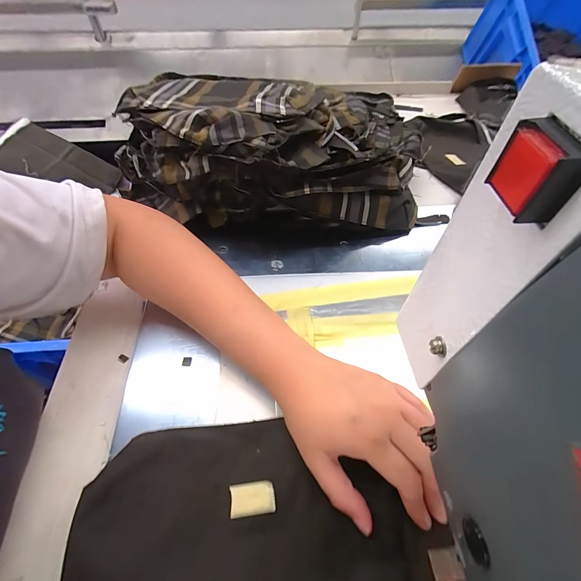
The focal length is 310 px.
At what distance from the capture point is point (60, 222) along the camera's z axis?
24.4 centimetres

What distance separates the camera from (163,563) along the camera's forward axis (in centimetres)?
19.3

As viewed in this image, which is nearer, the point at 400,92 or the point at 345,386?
the point at 345,386

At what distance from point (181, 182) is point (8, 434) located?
268mm

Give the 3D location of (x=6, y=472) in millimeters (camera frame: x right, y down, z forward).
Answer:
(-186, 119, 204)

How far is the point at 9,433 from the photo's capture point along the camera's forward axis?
21.2 cm

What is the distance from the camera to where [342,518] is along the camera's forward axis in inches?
8.70

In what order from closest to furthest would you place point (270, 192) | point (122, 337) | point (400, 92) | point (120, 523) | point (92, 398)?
1. point (120, 523)
2. point (92, 398)
3. point (122, 337)
4. point (270, 192)
5. point (400, 92)

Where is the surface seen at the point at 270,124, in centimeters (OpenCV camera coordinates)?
(-2.0, -17.3, 32.5)

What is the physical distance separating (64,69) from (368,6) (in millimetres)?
884

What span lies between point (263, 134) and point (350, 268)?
17.0cm

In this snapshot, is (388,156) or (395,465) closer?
(395,465)

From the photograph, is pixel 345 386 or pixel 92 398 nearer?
pixel 345 386

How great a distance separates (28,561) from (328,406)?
23.2 cm

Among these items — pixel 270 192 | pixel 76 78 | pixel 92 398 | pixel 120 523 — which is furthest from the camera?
pixel 76 78

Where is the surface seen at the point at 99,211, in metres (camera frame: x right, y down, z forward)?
(-0.162, -0.067, 0.264)

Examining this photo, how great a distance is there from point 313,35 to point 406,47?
27.6 centimetres

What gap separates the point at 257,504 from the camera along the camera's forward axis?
22.1 cm

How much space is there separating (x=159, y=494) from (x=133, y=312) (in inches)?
7.14

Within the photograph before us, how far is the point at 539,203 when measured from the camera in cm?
7.7

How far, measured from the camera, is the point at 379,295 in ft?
1.098

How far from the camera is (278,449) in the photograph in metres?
0.246

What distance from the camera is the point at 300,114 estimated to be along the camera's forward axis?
34.9cm
